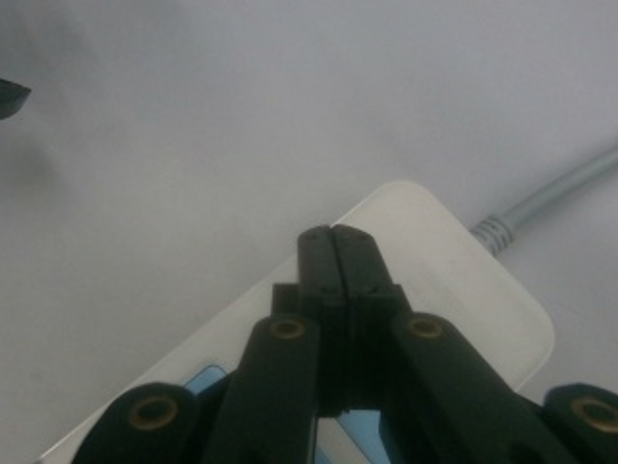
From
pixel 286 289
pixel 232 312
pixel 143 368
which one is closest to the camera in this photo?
pixel 286 289

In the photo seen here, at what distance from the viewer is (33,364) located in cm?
14.2

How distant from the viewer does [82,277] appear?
0.498 ft

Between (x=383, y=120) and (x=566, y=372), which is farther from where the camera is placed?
(x=383, y=120)

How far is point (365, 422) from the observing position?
0.375ft

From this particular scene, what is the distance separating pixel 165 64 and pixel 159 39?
14mm

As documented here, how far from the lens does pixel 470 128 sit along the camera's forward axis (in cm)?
17.8

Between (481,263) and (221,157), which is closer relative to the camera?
(481,263)

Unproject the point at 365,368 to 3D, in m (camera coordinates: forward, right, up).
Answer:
(0.080, 0.011, -0.026)

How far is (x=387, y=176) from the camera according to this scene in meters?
0.17

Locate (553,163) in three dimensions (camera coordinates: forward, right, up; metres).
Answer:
(0.175, 0.100, 0.028)

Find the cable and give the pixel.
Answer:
(582,174)

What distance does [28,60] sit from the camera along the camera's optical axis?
177 millimetres

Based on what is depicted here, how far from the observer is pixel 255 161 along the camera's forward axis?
169mm

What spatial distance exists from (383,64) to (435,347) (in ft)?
0.49

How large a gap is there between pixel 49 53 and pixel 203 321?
0.14 meters

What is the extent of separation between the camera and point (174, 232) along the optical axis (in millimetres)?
159

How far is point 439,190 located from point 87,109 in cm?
14.9
